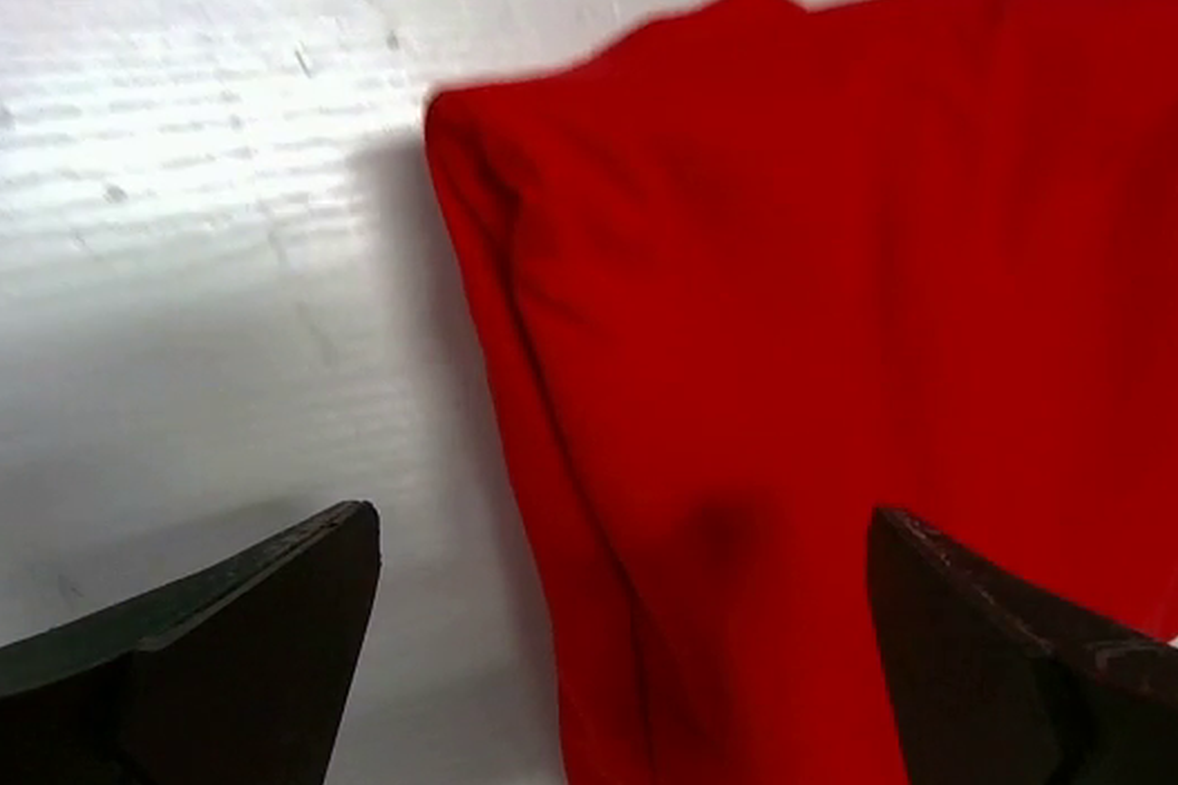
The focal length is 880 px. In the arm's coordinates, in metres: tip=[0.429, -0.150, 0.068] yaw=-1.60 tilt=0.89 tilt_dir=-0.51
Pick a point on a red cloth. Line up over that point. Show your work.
Red cloth: pixel (808, 267)
Spot straight below the gripper: (547, 493)
Gap right in the image ≈ 0.058 m
Gap up in the image ≈ 0.046 m
Image right, in the arm's axes = (cos(yaw), sin(yaw)) = (cos(-1.60), sin(-1.60)) = (-0.029, -1.000)
Image up, in the arm's axes = (-sin(yaw), cos(yaw)) = (1.000, -0.029)
Move = gap right × image right + gap up × image up = 0.058 × (-0.029, -1.000) + 0.046 × (1.000, -0.029) = (0.044, -0.059) m
Target = tip + move = (0.429, -0.150) + (0.044, -0.059) = (0.473, -0.209) m
Distance to move = √(0.044² + (-0.059)²) = 0.074 m
Lined up before moving (within 0.02 m)? 0.074 ≥ 0.02, so no
